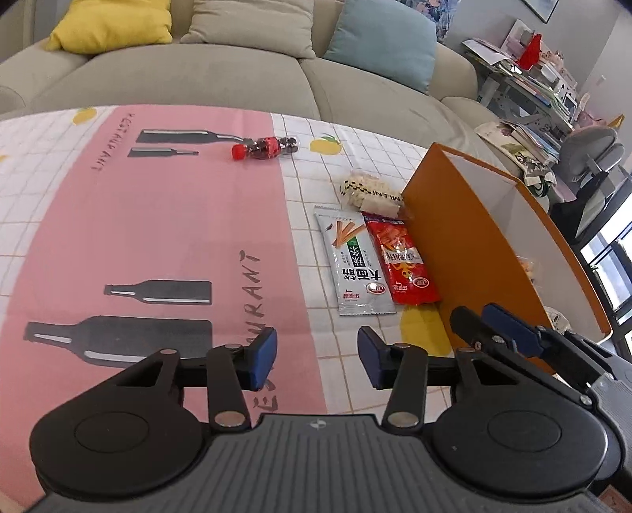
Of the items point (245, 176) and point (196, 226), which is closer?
point (196, 226)

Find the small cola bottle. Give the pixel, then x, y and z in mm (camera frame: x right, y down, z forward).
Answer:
(266, 147), at (-66, -153, 362)

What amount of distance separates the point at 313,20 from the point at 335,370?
117.7cm

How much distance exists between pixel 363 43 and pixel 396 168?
0.743 meters

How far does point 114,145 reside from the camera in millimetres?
311

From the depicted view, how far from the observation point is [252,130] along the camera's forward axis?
0.423m

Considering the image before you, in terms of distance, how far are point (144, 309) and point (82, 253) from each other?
9.4cm

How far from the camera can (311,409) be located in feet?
0.669

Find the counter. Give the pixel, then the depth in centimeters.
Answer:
(158,221), 26.4 centimeters

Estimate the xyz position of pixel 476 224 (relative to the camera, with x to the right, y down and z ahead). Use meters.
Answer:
(0.158, -0.039, 0.260)

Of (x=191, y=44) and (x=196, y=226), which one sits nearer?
(x=196, y=226)

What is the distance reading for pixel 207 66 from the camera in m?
0.549

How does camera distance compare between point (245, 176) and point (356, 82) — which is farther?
point (356, 82)

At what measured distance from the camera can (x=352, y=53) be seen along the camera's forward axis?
87.4 centimetres

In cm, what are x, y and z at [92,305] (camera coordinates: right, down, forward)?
(-18.7, 3.5, 19.1)

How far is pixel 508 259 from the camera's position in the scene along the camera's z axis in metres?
0.222

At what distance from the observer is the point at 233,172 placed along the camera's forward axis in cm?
34.4

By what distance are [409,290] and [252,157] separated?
0.262 metres

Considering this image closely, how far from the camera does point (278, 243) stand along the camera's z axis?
29.6cm
